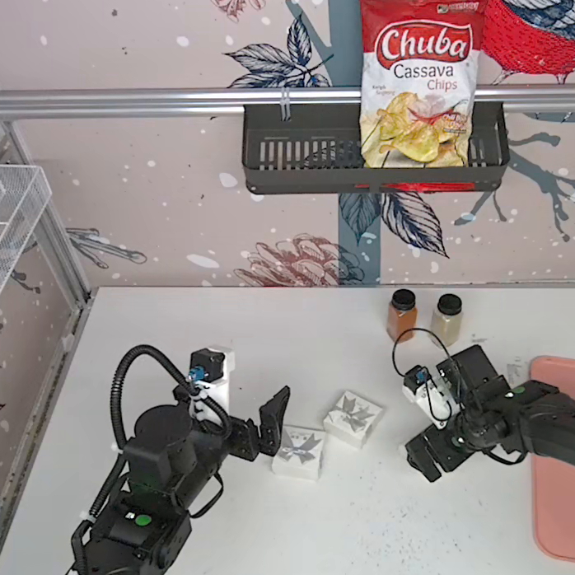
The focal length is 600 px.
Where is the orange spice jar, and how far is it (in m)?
(402, 310), 1.081 m
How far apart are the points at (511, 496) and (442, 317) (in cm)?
32.6
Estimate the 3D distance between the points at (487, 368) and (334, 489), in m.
0.34
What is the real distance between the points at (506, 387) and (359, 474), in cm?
32.0
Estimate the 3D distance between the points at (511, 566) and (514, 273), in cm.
62.0
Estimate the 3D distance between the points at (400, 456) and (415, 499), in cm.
7.4
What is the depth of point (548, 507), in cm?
91.0
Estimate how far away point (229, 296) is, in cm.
125.2
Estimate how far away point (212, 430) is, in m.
0.69
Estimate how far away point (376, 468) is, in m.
0.97
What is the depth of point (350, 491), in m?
0.96
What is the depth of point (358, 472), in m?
0.97
